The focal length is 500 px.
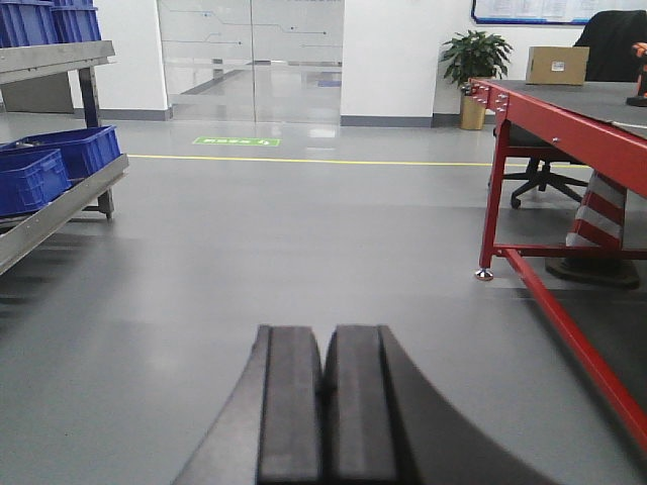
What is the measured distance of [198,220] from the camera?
105.78 inches

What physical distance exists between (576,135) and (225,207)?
1.967 m

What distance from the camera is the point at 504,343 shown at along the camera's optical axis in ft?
5.620

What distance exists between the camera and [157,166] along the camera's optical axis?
143.48 inches

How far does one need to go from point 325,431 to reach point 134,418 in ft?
4.772

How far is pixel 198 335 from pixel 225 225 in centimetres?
99.1

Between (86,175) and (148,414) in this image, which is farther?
(86,175)

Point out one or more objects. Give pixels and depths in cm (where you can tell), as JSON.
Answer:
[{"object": "striped cone", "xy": [598, 216], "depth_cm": 209.6}, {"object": "scanner gun", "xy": [642, 69]}, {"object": "package", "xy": [556, 66], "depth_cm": 210.3}, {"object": "red table", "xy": [566, 132], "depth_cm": 143.1}]

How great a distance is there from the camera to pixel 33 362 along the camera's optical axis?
1.567m

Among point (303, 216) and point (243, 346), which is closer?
point (243, 346)

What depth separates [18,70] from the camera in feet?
5.320

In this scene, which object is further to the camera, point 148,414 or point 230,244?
point 230,244

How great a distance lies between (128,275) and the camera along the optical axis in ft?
6.895

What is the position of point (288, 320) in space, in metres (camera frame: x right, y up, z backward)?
(-0.130, -0.341, -1.774)

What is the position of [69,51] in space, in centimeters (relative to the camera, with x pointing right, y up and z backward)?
(-99.4, 67.9, -194.6)

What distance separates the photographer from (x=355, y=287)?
2.042m

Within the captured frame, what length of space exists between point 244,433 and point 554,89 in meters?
2.215

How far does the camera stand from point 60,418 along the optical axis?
1.353m
